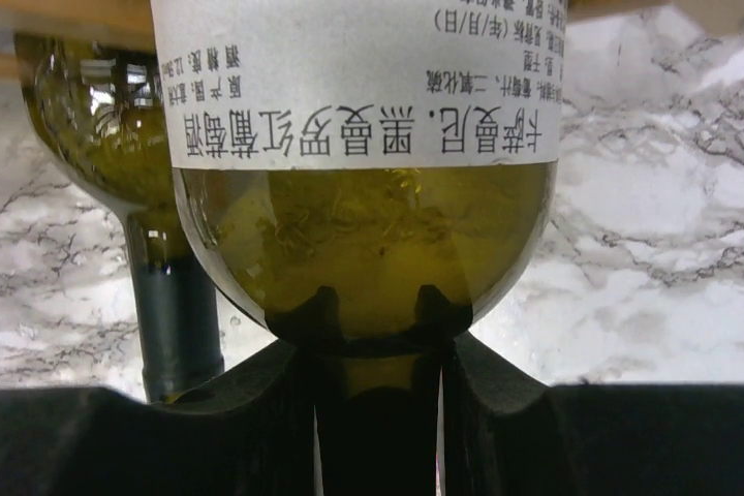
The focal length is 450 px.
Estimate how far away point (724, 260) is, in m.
0.251
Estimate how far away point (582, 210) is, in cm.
24.5
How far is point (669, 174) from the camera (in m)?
0.241
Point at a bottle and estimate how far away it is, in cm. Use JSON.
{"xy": [364, 114], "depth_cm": 7.4}
